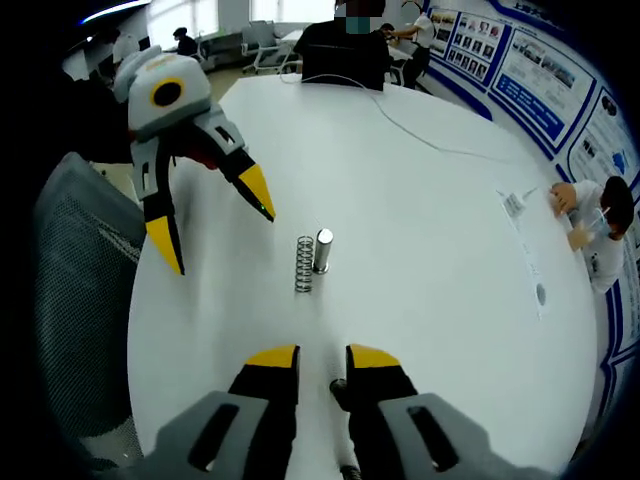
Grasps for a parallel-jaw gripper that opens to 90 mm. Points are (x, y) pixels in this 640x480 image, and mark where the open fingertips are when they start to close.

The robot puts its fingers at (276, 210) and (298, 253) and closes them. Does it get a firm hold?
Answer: No

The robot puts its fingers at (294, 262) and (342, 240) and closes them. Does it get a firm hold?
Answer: Yes

